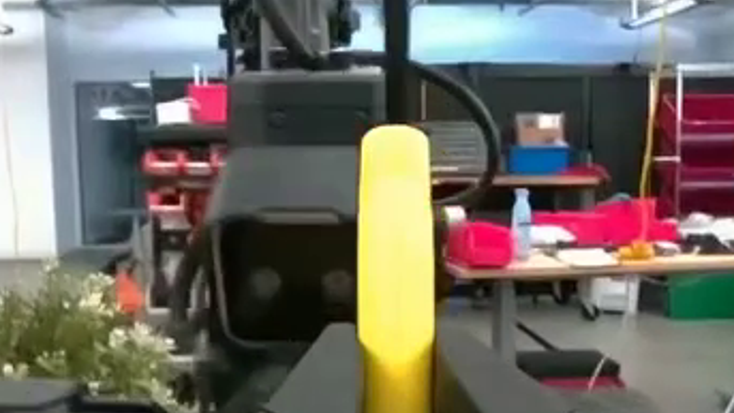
Operator: As seen in the photo, which lies farther from the camera: the surface at (260,210) or the yellow pencil located at (394,317)? Answer in a sentence.
Robot: Depth comparison of the surface at (260,210) and the yellow pencil located at (394,317): the farther is the surface at (260,210).
Operator: i need the depth for the surface at (178,206)
Use meters. A rough figure will do. Answer in a sentence.
Robot: The surface at (178,206) lies at roughly 2.4 meters from the camera.
Operator: is the camera less than 10 meters away from the surface at (668,311)
Robot: yes
Operator: What distance separates the surface at (437,24) from the camera? Use meters. A rough figure will do. Answer in a sentence.
Robot: The distance from the camera to the surface at (437,24) is 5.2 meters.
Operator: How far does the surface at (95,328) lie from the point of view of this shot? Use meters. A rough figure will do. Answer in a sentence.
Robot: The surface at (95,328) has a depth from the camera of 0.4 meters.
Operator: How far is it from the surface at (90,208) over to the yellow pencil located at (394,317)? Use meters. A rough figure will do. Answer in a sentence.
Robot: In the real scene, the surface at (90,208) and the yellow pencil located at (394,317) are separated by 5.3 meters, point to point.
Operator: Estimate the camera's range to the surface at (90,208). Use meters. A rough figure will do. Answer in a sentence.
Robot: The range from the camera to the surface at (90,208) is 5.0 meters.
Operator: What depth would a depth sensor at the camera report for the surface at (133,78)? Use meters. A rough figure will do. Answer in a sentence.
Robot: The surface at (133,78) sits 5.1 meters from the camera.
